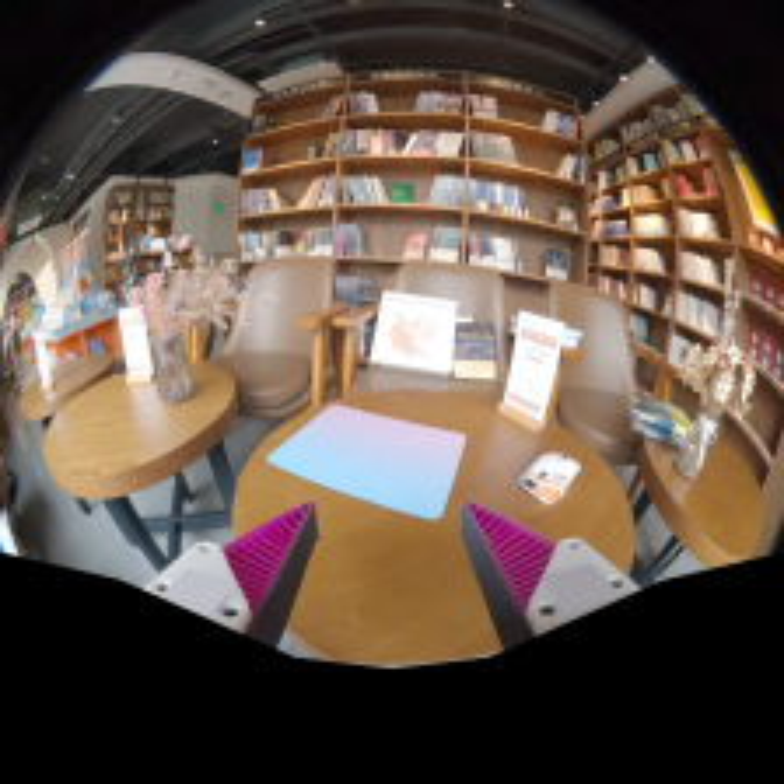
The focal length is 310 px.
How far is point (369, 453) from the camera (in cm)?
46.0
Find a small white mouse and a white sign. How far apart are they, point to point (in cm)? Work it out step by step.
Small white mouse: pixel (551, 474), depth ≈ 37.4 cm
White sign: pixel (418, 334), depth ≈ 110.1 cm
Offset in the image plane ≈ 34.5 cm
Depth offset = 110.1 − 37.4 = 72.7 cm
Total distance = √(offset in the image plane² + depth offset²) = √(34.5² + 72.7²) = 80.5 cm
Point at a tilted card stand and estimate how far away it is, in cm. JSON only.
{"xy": [533, 369], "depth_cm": 54.0}
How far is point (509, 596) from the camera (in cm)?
7.6
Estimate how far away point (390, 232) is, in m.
2.05
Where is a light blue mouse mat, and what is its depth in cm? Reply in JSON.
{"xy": [369, 456], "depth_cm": 45.1}
